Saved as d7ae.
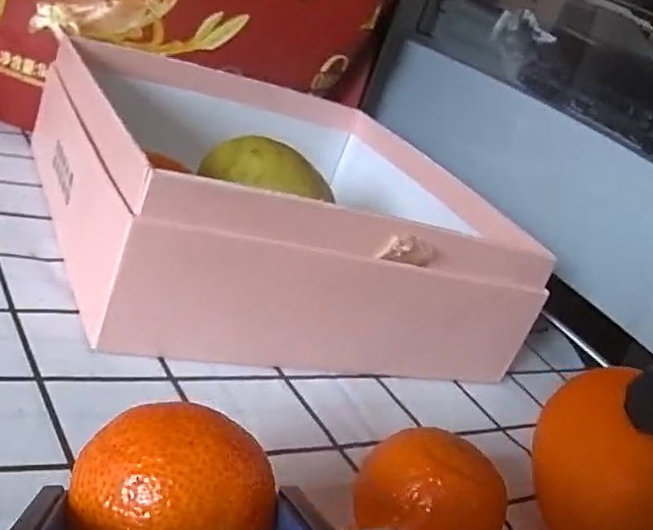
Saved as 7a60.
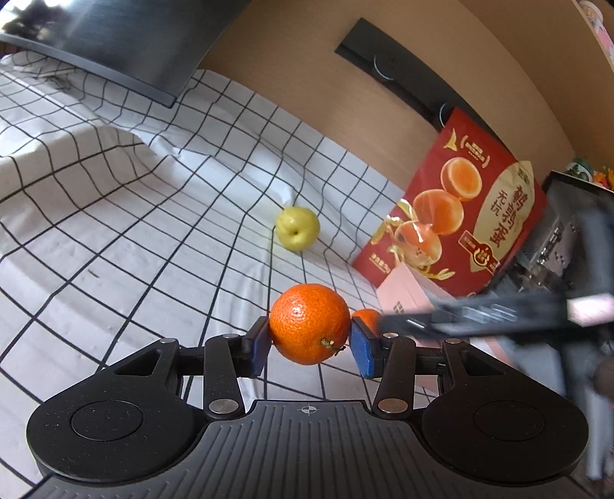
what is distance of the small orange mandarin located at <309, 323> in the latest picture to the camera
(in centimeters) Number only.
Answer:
12.4
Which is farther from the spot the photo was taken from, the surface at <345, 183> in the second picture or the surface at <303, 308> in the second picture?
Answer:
surface at <345, 183> in the second picture
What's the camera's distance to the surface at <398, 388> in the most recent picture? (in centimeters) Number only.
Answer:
6.8
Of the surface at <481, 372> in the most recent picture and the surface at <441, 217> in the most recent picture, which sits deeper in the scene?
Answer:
surface at <441, 217> in the most recent picture
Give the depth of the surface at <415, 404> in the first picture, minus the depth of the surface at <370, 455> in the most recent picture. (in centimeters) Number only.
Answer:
25.0
